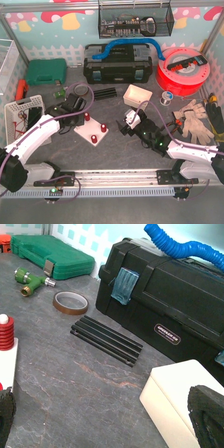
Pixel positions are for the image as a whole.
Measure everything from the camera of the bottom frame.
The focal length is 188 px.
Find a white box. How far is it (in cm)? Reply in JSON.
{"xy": [180, 401], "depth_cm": 24.3}
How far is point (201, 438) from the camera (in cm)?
8.4
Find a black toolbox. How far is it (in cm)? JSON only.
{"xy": [180, 307], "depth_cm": 35.7}
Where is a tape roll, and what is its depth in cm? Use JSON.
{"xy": [70, 302], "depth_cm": 49.7}
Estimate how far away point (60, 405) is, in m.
0.275
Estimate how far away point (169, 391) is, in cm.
25.2
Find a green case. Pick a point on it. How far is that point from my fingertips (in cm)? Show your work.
Where the fingertips would meet: at (92, 402), depth: about 9.6 cm
Green case: at (51, 251), depth: about 60.3 cm
Ahead = object depth - fingertip depth = 60.3 - 9.6 = 50.7 cm
Right of the fingertips: about -12.9 cm
Down from the fingertips: about -31.6 cm
Distance = sqrt(ahead^2 + right^2 + down^2) = sqrt(50.7^2 + (-12.9)^2 + (-31.6)^2) = 61.1 cm
